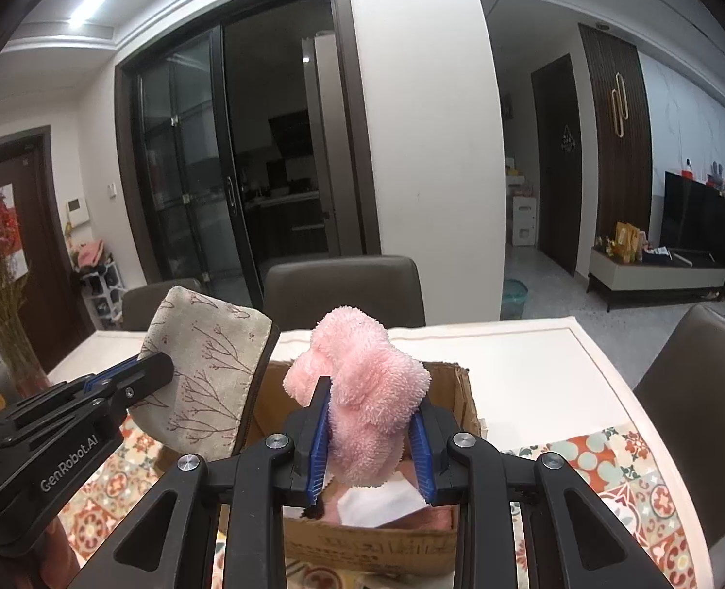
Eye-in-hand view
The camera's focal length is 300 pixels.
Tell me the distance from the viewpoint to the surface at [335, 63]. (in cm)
115.1 cm
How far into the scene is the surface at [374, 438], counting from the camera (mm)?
90 mm
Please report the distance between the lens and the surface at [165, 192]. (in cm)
148.9 cm
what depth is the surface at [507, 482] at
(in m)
0.060 m
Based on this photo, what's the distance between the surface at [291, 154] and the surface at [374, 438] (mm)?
3705 mm
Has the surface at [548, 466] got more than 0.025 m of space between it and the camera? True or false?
True
